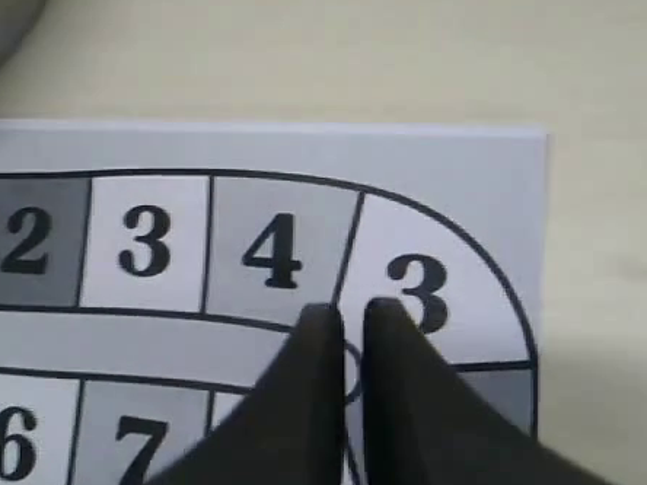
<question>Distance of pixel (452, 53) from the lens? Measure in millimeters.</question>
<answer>About 212 mm.</answer>
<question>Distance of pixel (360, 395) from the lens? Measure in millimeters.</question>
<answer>About 211 mm.</answer>
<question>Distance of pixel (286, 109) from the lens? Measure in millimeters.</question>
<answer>About 225 mm.</answer>
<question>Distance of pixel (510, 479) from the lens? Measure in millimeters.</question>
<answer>About 66 mm.</answer>
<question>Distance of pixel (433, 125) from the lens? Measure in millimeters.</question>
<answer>About 210 mm.</answer>
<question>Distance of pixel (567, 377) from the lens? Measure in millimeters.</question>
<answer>About 195 mm.</answer>
